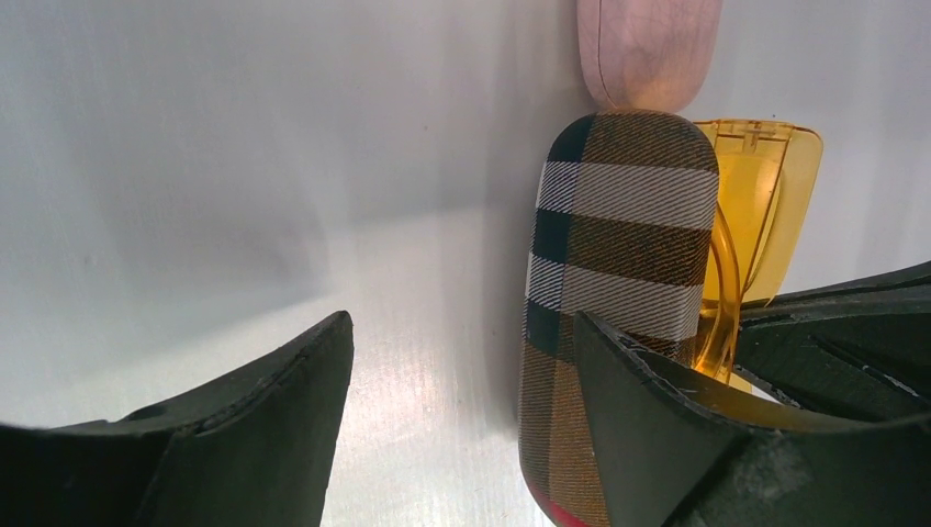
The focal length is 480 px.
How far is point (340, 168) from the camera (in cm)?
15.4
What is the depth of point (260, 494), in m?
0.082
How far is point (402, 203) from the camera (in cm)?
16.8
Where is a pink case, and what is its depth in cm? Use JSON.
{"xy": [645, 37], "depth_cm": 16.2}
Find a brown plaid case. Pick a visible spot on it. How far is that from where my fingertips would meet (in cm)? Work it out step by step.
Where the fingertips would meet: pixel (462, 322), depth ≈ 14.9 cm
Brown plaid case: pixel (628, 186), depth ≈ 14.3 cm
Ahead = object depth − fingertip depth = 14.3 − 14.9 = -0.6 cm
Right of the fingertips ≈ 5.0 cm
Down from the fingertips ≈ -4.2 cm
Straight-line distance = √(ahead² + right² + down²) = √((-0.6)² + 5.0² + (-4.2)²) = 6.6 cm
